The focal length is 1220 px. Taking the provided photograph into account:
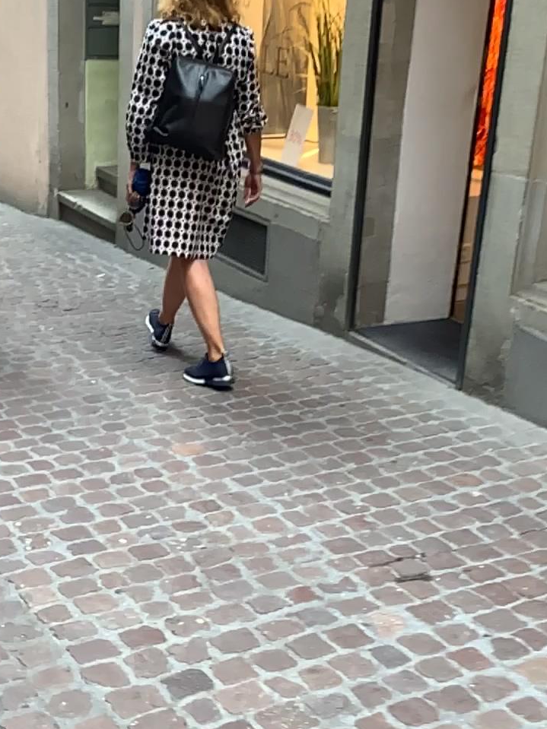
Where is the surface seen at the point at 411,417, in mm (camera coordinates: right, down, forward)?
(482, 187, 4306)

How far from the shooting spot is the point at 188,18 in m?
4.31

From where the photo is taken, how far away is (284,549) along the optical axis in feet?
10.8

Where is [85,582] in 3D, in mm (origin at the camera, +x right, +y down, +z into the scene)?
(-472, 549, 3059)

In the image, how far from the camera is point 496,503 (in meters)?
3.61

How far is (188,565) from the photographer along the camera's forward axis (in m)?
3.17

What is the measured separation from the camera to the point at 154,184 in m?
4.45

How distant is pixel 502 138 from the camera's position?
4.23 m

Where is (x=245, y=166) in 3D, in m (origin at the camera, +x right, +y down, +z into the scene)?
(-0.11, -0.74, 4.57)

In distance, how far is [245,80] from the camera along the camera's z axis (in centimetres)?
439

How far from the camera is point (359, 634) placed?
2.85m

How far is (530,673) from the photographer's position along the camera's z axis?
8.85 feet
